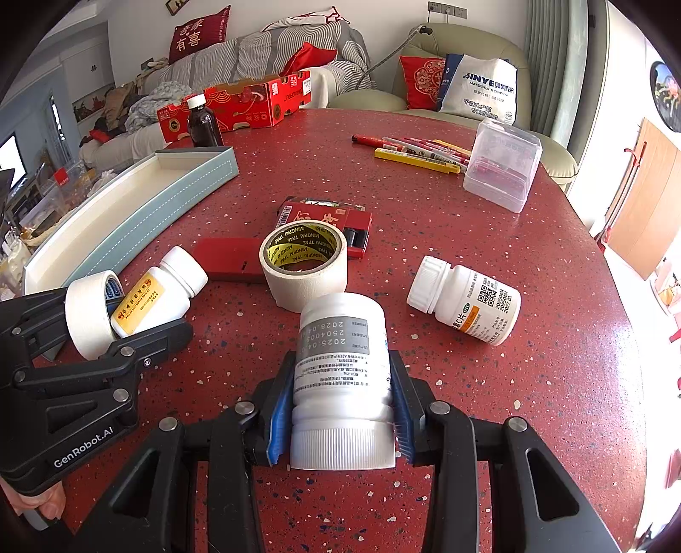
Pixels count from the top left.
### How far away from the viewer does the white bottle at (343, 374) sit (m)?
0.086 m

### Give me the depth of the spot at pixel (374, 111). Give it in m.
0.454 m

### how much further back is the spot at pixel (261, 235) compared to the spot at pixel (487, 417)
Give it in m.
0.087 m

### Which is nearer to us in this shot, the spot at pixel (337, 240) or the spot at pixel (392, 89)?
the spot at pixel (337, 240)

